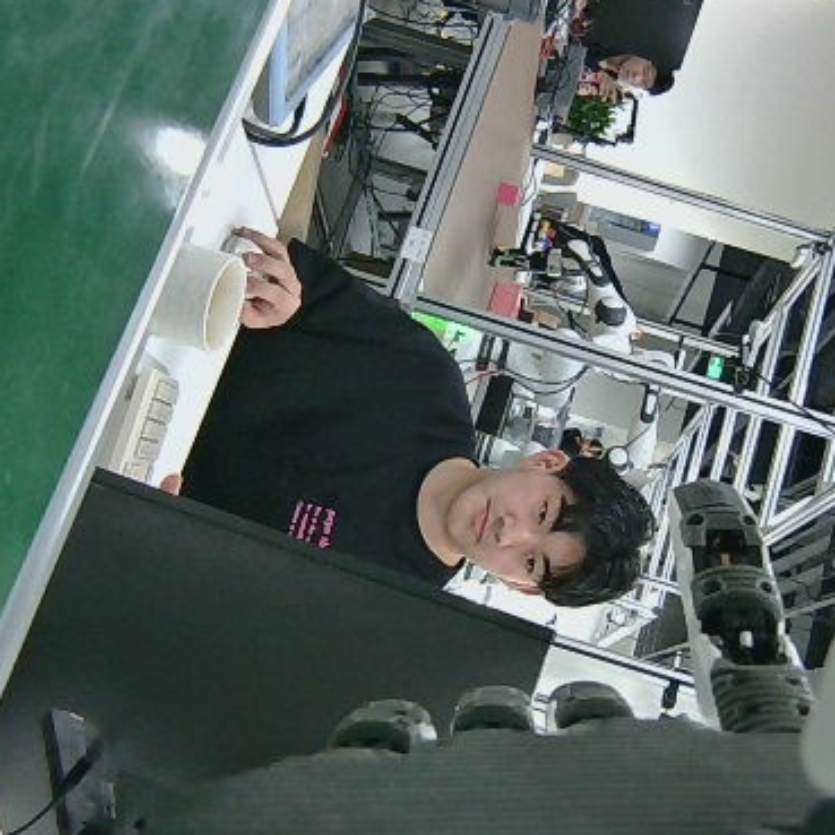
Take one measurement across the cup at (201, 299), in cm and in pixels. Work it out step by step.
Real span ~ 7.7 cm
Endpoints: (187, 342), (217, 252)
Span in pixels = sqrt((217 - 187)**2 + (342 - 252)**2) = 95 px
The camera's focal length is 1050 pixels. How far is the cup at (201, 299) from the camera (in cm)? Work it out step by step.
Depth = focal length * real span / span in pixels = 1050 * 7.7 / 95 = 85.1 cm
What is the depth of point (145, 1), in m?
0.200
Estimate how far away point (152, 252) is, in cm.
24.3
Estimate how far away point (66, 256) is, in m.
0.200
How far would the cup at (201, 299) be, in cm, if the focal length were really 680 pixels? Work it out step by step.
Depth = focal length * real span / span in pixels = 680 * 7.7 / 95 = 55.1 cm
